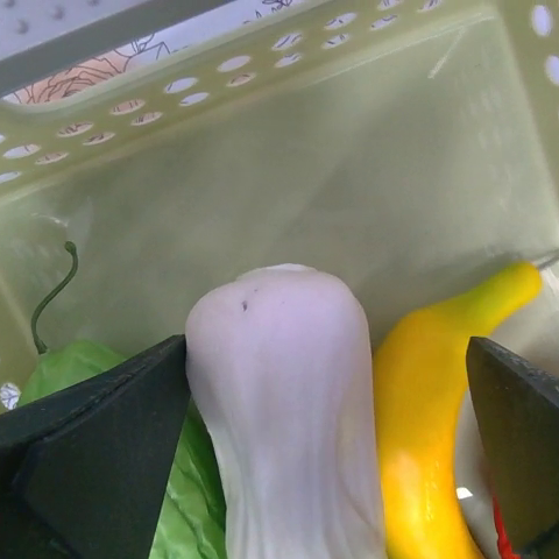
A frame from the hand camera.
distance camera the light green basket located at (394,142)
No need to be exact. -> Approximately 169 mm
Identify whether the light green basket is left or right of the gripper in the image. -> Right
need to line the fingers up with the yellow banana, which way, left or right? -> Right
